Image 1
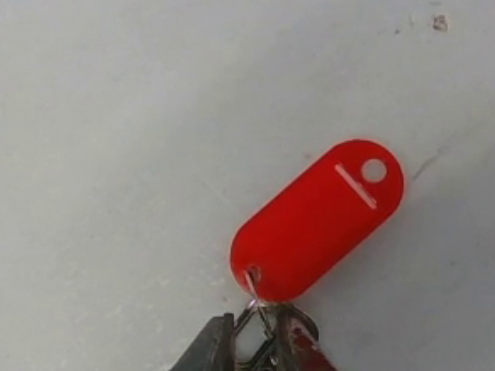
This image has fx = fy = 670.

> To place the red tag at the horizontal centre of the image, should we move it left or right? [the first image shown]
left
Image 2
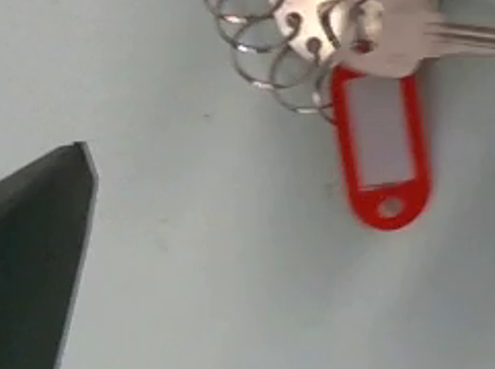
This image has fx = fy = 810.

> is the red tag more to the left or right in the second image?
right
